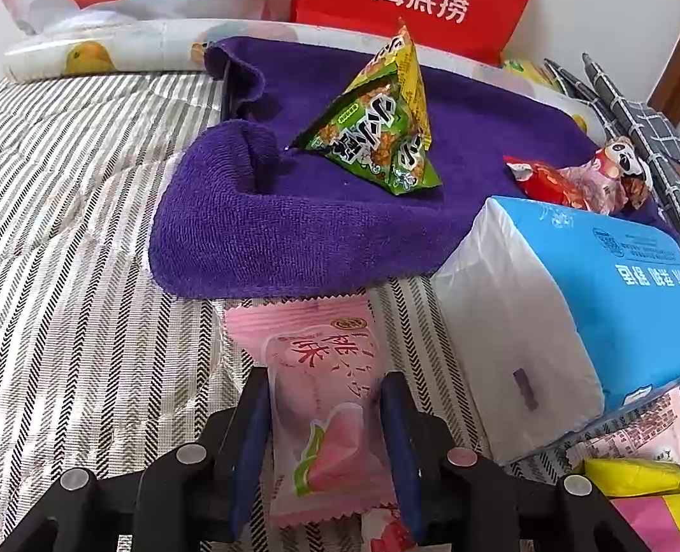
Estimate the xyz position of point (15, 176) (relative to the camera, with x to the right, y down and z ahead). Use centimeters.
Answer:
(-18.3, -5.7, 16.1)

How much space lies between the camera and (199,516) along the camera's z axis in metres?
0.058

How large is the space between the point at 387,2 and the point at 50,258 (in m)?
0.348

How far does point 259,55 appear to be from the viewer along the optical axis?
25.5 cm

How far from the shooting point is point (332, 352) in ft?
0.395

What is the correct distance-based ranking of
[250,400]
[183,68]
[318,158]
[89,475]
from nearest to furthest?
1. [89,475]
2. [250,400]
3. [318,158]
4. [183,68]

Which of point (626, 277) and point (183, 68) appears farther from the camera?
point (183, 68)

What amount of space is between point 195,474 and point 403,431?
1.81 inches

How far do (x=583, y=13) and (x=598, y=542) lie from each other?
0.652 m

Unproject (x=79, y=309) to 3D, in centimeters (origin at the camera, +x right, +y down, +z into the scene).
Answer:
(-9.8, 1.2, 12.5)

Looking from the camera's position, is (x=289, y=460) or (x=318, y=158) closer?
(x=289, y=460)

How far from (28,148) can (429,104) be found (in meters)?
0.307

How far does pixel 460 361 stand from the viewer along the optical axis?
0.150m

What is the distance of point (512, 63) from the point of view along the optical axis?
0.386m

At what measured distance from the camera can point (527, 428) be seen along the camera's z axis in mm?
112

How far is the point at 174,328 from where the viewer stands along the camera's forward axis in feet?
0.433

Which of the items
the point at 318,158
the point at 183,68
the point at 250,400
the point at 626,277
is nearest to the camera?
the point at 250,400

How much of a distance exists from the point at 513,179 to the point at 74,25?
37.4 centimetres

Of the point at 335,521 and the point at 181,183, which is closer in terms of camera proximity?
the point at 335,521

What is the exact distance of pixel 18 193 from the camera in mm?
154

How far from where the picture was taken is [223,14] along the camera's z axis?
0.269m

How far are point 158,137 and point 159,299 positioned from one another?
121 millimetres

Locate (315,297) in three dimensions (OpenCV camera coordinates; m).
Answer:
(-0.009, 0.008, 0.152)
